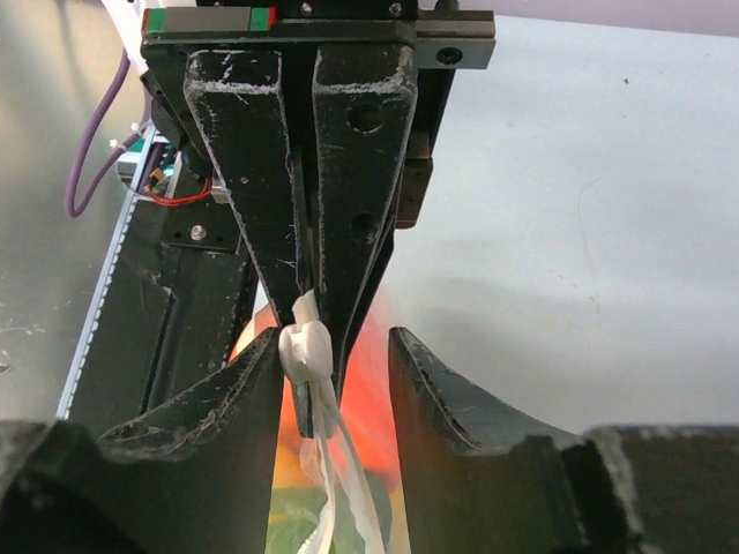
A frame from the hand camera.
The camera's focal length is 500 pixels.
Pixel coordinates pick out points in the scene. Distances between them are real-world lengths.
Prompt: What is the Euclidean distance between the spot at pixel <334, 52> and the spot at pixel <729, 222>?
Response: 549 millimetres

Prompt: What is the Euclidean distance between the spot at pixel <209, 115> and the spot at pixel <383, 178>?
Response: 42 millimetres

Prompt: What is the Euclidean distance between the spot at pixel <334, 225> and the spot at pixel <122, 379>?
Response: 345 millimetres

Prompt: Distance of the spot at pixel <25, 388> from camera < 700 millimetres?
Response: yes

